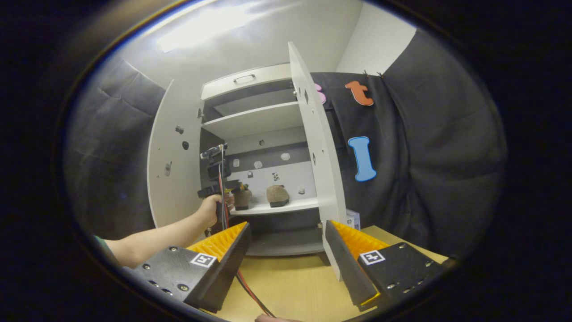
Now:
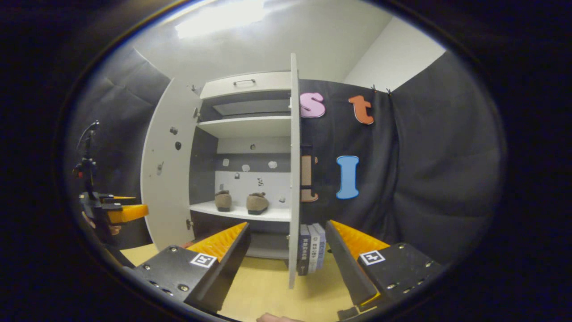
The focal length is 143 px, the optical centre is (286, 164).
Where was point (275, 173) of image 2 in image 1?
[290, 165]
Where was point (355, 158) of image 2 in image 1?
[366, 138]
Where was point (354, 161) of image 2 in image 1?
[365, 141]
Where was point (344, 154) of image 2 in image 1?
[354, 136]
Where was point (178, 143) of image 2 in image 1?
[185, 142]
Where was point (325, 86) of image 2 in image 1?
[320, 77]
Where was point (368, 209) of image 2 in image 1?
[389, 188]
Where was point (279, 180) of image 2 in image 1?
[295, 172]
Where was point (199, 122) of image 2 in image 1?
[203, 122]
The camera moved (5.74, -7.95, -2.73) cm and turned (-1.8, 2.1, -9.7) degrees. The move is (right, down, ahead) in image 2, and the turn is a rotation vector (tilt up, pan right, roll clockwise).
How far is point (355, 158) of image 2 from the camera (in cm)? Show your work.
Match in image 1: (366, 138)
Lens distortion: too large to triangulate
Estimated depth ≈ 86.7 cm
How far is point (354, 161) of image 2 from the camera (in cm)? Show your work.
Match in image 1: (365, 141)
Lens distortion: too large to triangulate
Estimated depth ≈ 86.6 cm
